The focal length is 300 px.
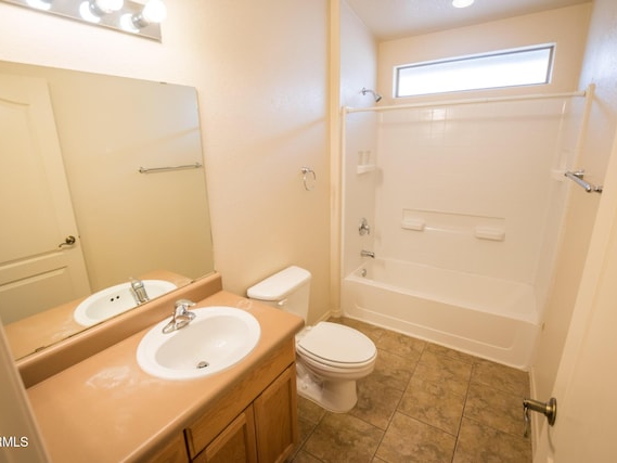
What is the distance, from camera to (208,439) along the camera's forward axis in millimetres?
943

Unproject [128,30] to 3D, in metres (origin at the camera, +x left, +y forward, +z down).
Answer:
(0.64, 1.06, -0.72)

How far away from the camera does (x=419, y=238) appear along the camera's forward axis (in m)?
3.18

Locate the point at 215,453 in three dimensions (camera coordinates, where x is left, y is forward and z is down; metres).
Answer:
(0.30, 0.97, 0.72)

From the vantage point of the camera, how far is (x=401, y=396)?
192 cm

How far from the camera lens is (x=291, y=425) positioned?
1398mm

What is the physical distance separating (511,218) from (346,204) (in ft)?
4.81

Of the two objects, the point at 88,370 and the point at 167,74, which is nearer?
the point at 88,370

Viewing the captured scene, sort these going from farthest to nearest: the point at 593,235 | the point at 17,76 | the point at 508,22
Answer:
the point at 508,22, the point at 17,76, the point at 593,235

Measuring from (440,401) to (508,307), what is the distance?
1.25 meters

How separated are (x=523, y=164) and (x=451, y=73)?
1.02m

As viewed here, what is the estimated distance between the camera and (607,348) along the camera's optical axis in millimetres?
496

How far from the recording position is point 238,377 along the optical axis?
0.98 m

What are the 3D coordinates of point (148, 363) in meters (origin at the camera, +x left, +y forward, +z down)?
(0.54, 1.00, 0.45)

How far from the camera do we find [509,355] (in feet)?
7.20

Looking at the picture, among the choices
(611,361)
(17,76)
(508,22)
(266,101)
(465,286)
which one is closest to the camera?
(611,361)

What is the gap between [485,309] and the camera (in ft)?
7.38

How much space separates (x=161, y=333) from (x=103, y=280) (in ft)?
0.98

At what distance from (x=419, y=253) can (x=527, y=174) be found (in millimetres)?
1150

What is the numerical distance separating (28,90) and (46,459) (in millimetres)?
1018

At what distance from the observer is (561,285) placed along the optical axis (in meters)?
1.69

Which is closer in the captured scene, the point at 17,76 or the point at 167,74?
the point at 17,76

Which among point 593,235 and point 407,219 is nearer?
point 593,235
